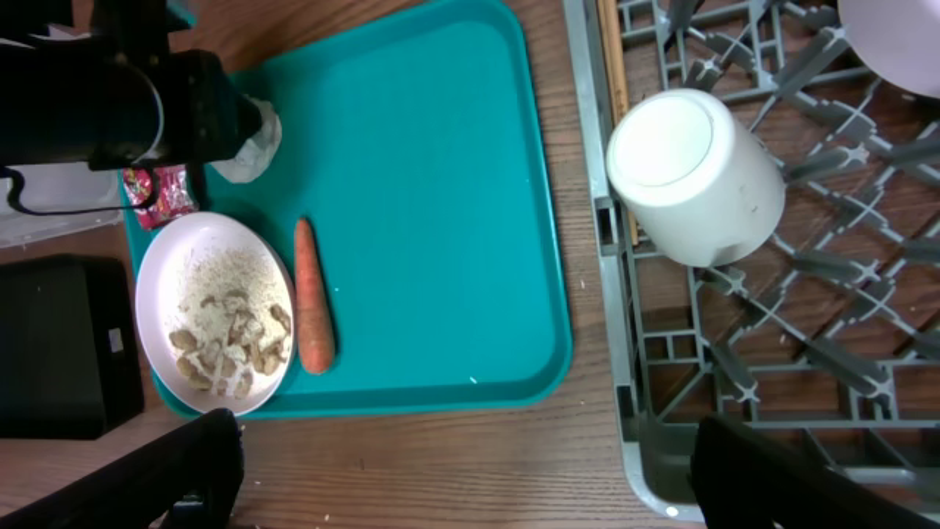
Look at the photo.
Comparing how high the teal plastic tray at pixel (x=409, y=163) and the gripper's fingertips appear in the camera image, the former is higher.
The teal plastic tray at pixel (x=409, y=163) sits 30.6 cm from the gripper's fingertips.
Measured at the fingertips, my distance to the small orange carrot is 31.8 cm.
